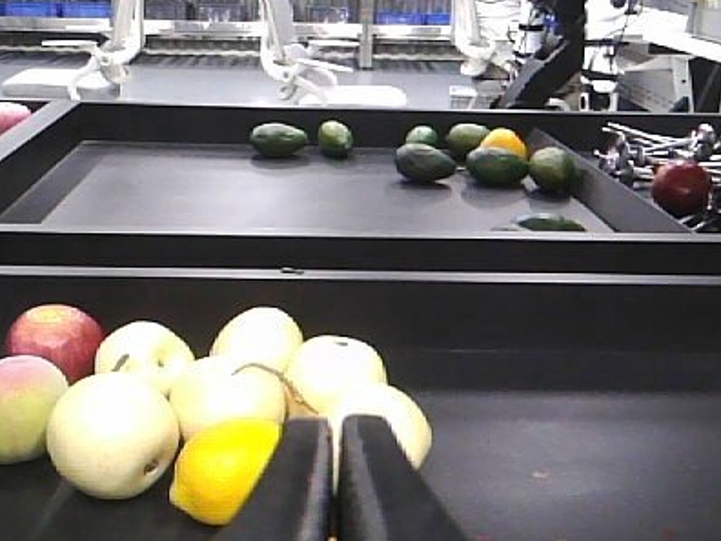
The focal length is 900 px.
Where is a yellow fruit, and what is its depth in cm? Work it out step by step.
Location: (221, 463)
Endpoints: (191, 516), (245, 419)
Apparent size = √((245 − 191)² + (516 − 419)²) = 111 px
Physical size ≈ 6.8 cm
Depth = focal length × physical size / apparent size = 900 × 6.8 / 111 = 55.1 cm
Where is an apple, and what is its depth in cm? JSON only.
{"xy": [8, 399], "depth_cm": 63.1}
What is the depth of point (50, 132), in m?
1.394
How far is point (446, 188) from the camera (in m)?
1.371
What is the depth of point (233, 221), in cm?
118.0
